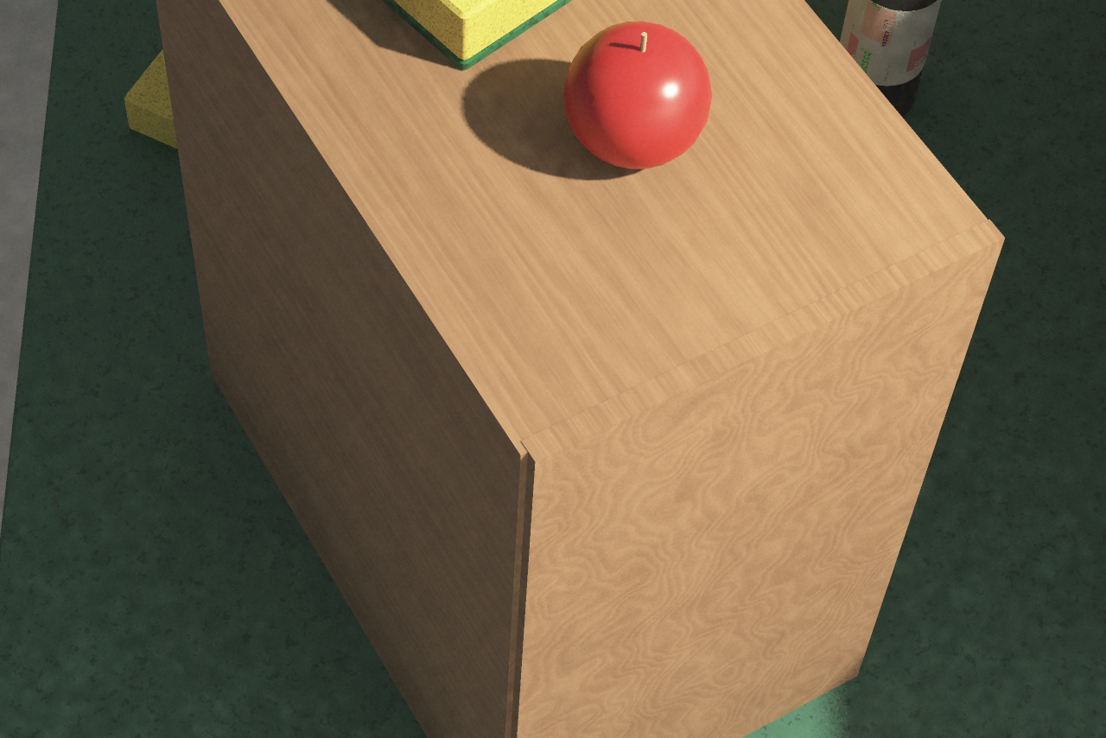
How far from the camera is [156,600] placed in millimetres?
1407

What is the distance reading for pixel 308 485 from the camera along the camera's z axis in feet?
4.49

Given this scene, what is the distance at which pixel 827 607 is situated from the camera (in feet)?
4.19

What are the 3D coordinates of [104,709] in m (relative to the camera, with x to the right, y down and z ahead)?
(-0.261, 0.198, 1.366)

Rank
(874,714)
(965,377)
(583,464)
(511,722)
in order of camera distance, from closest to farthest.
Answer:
1. (583,464)
2. (511,722)
3. (874,714)
4. (965,377)

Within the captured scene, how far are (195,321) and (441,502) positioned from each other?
0.46 meters

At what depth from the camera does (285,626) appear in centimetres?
140.1

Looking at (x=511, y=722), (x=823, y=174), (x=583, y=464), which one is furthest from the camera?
(x=511, y=722)

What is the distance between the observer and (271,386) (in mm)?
1346

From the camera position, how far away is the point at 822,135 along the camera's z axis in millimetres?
1062

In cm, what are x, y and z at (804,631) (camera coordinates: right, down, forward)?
(13.8, 14.4, 128.9)

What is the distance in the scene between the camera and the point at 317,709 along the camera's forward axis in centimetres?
137.2

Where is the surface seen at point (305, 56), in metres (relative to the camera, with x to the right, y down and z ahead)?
(-0.113, -0.143, 1.076)

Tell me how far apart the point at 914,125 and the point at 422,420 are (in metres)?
0.67

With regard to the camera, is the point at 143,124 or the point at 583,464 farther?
the point at 143,124

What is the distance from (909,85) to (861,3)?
0.09 meters

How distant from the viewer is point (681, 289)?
1.01 m

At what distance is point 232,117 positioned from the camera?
3.815 ft

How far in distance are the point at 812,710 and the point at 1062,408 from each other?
278 mm

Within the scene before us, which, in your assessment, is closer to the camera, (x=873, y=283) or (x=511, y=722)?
(x=873, y=283)

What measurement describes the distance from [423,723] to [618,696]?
0.18 meters

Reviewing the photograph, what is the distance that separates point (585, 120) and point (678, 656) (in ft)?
1.09
